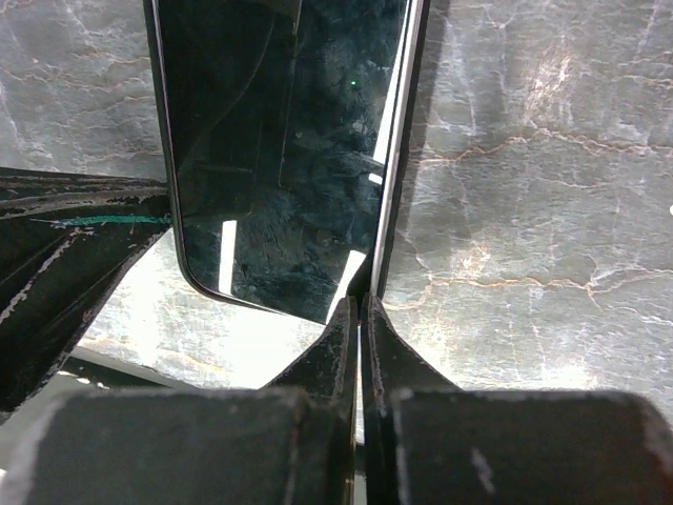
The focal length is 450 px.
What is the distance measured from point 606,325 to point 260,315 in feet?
0.43

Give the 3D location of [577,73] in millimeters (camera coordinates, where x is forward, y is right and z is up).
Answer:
(116, 64, 48)

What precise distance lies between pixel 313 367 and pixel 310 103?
0.08 m

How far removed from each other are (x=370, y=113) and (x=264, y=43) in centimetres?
3.5

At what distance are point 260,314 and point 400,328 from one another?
58 millimetres

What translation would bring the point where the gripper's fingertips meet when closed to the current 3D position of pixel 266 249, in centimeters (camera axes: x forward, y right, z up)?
(1.0, -3.1, 1.9)

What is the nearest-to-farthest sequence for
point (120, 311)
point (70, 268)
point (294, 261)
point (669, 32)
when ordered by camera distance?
point (669, 32)
point (70, 268)
point (294, 261)
point (120, 311)

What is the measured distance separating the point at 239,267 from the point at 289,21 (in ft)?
0.27

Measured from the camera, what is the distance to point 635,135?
0.12 metres

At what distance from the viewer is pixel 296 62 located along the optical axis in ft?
0.42

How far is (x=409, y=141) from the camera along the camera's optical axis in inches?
5.37

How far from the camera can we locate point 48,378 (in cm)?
13.4

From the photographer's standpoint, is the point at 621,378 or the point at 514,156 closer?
the point at 514,156

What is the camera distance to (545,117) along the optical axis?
123 mm

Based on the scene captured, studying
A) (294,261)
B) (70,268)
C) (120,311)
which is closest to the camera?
(70,268)

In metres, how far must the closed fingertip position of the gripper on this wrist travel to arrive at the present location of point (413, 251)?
0.03

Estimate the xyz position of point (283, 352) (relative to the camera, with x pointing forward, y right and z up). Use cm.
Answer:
(19.6, -2.2, -4.3)

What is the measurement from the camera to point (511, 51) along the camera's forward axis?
0.385ft

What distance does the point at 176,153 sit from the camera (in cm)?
15.0

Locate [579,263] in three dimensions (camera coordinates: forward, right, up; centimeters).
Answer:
(14.2, 7.9, -0.4)

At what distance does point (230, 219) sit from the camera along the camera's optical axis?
15.7 cm

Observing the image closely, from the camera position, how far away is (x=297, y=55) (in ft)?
0.42

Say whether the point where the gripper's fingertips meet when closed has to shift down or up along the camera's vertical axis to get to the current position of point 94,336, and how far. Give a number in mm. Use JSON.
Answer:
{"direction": "down", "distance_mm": 22}

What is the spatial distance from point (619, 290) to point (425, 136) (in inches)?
3.24

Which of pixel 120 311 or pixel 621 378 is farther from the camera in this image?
pixel 120 311

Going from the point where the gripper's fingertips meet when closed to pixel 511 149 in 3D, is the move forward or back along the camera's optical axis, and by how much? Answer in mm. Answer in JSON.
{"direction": "back", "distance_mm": 19}
